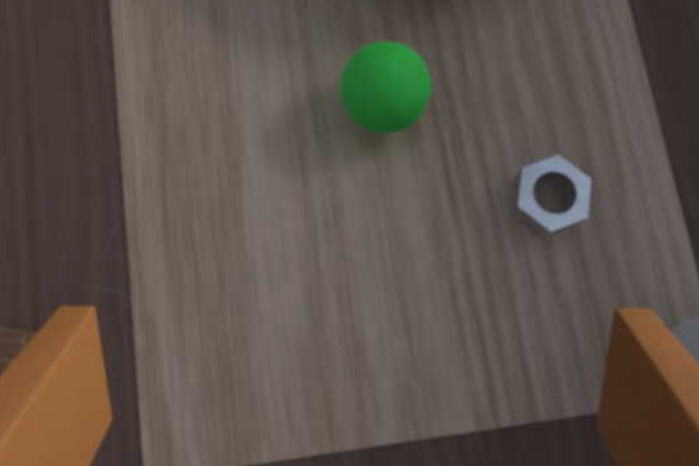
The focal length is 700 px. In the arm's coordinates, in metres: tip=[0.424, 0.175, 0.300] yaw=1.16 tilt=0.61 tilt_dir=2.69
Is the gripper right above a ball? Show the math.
Ball: at (385, 87)
Spot straight below the gripper: (338, 372)
Error right in the image ≈ 0.023 m
Error up in the image ≈ 0.145 m
Image right, in the arm's axes = (cos(yaw), sin(yaw)) = (cos(1.16), sin(1.16)) = (0.399, 0.917)
Image up, in the arm's axes = (-sin(yaw), cos(yaw)) = (-0.917, 0.399)
Move = error right × image right + error up × image up = 0.023 × (0.399, 0.917) + 0.145 × (-0.917, 0.399) = (-0.124, 0.079) m
Target = tip + move = (0.424, 0.175) + (-0.124, 0.079) = (0.300, 0.254) m
Distance to move = √((-0.124)² + 0.079²) = 0.147 m
Lined up (within 0.02 m)? 0.147 ≥ 0.02, so no
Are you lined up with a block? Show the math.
Block: at (0, 347)
Spot straight below the gripper: (338, 372)
Error right in the image ≈ -0.175 m
Error up in the image ≈ 0.011 m
Image right, in the arm's axes = (cos(yaw), sin(yaw)) = (cos(1.16), sin(1.16)) = (0.399, 0.917)
Image up, in the arm's axes = (-sin(yaw), cos(yaw)) = (-0.917, 0.399)
Move = error right × image right + error up × image up = -0.175 × (0.399, 0.917) + 0.011 × (-0.917, 0.399) = (-0.080, -0.156) m
Target = tip + move = (0.424, 0.175) + (-0.080, -0.156) = (0.344, 0.019) m
Distance to move = √((-0.080)² + (-0.156)²) = 0.175 m
Lined up (within 0.02 m)? 0.175 ≥ 0.02, so no
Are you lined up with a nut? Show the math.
Nut: at (567, 186)
Spot straight below the gripper: (338, 372)
Error right in the image ≈ 0.129 m
Error up in the image ≈ 0.103 m
Image right, in the arm's axes = (cos(yaw), sin(yaw)) = (cos(1.16), sin(1.16)) = (0.399, 0.917)
Image up, in the arm's axes = (-sin(yaw), cos(yaw)) = (-0.917, 0.399)
Move = error right × image right + error up × image up = 0.129 × (0.399, 0.917) + 0.103 × (-0.917, 0.399) = (-0.043, 0.159) m
Target = tip + move = (0.424, 0.175) + (-0.043, 0.159) = (0.381, 0.334) m
Distance to move = √((-0.043)² + 0.159²) = 0.165 m
Lined up (within 0.02 m)? 0.165 ≥ 0.02, so no
